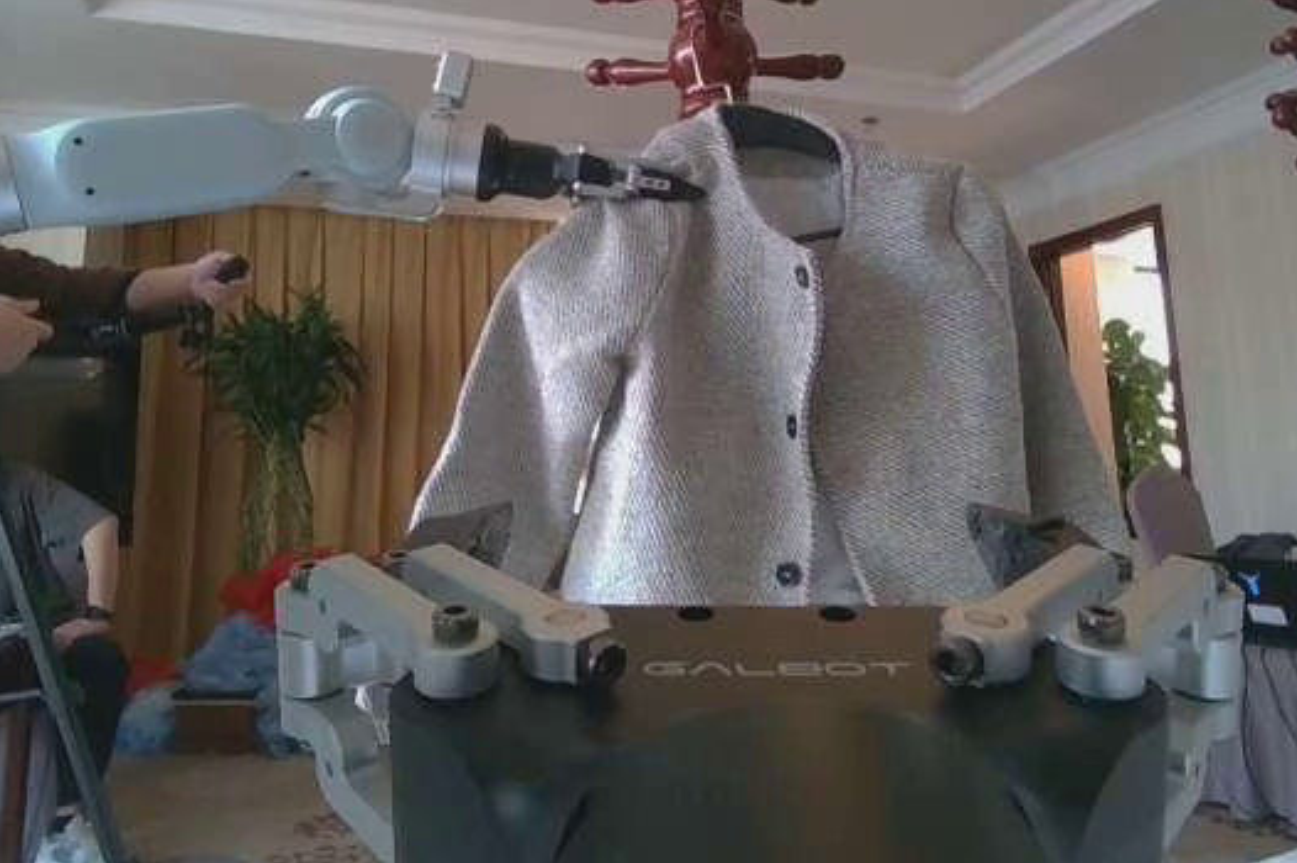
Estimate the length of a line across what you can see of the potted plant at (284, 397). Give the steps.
True size ≈ 100.4 cm
Edge pixels: (264, 308), (312, 517)
Apparent size = √((312 - 264)² + (517 - 308)²) = 214 px
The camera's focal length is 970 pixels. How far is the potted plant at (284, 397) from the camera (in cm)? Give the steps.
Depth = focal length · true size / apparent size = 970 · 100.4 / 214 = 455.1 cm
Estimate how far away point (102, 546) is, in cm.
259.8
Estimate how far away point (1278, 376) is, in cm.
400.4
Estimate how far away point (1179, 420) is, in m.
4.500
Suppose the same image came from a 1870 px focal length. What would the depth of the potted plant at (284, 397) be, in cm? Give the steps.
Depth = focal length · true size / apparent size = 1870 · 100.4 / 214 = 877.3 cm
